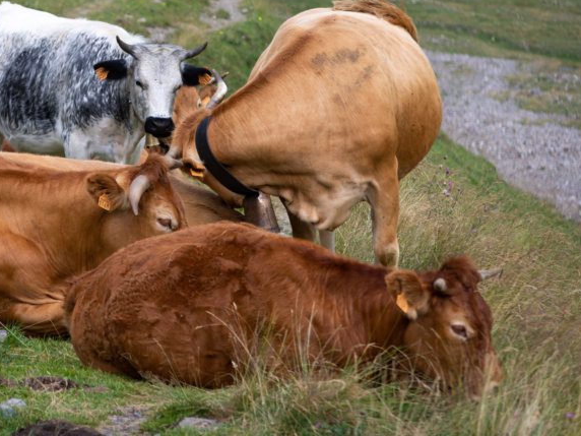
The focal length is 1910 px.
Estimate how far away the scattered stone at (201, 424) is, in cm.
910.9
